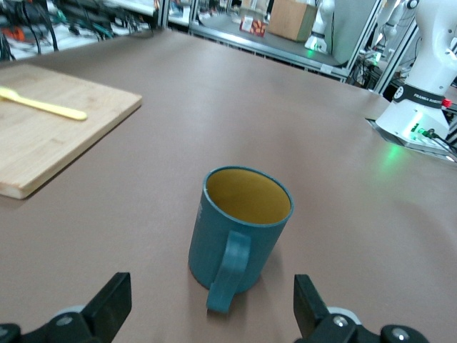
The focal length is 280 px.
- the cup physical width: 7.2 centimetres
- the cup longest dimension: 12.0 centimetres
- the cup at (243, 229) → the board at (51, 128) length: 32.8 centimetres
